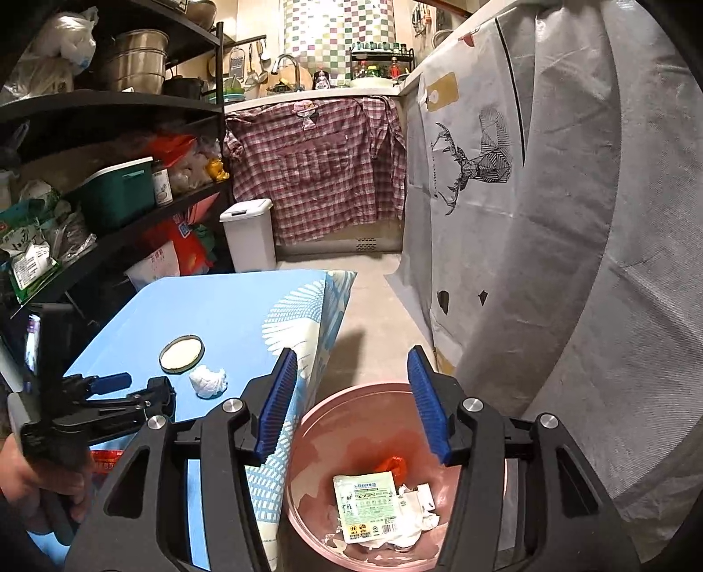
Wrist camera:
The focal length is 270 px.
Q1. How far back is pixel [369, 310] relative to the pink bin at [352, 409], as seen by the camera?
A1. Measured from the camera, pixel [369, 310] sits behind the pink bin at [352, 409] by 63.8 cm.

Q2. In terms of depth, which comes first from the camera: pixel [572, 275] or the sachet at [367, 506]?
A2. Of pixel [572, 275] and the sachet at [367, 506], nearest the camera position is pixel [572, 275].

Q3. Depth reading at pixel [287, 312]?
A3. Pixel [287, 312] lies at roughly 43.2 cm from the camera.

Q4. Is pixel [305, 137] more remote from the camera than pixel [406, 426]?
A4. Yes

Q5. Is pixel [578, 340] more distant from the camera than 9 cm?
A5. Yes

Q6. How far off is pixel [183, 458] from whoever took this picture?
A6. Pixel [183, 458] lies at roughly 6.2 cm from the camera.

Q7. What is the distance between the pink bin at [352, 409] and pixel [572, 275], measured point to point?
A7. The segment joining the pink bin at [352, 409] and pixel [572, 275] has a length of 31.3 cm.

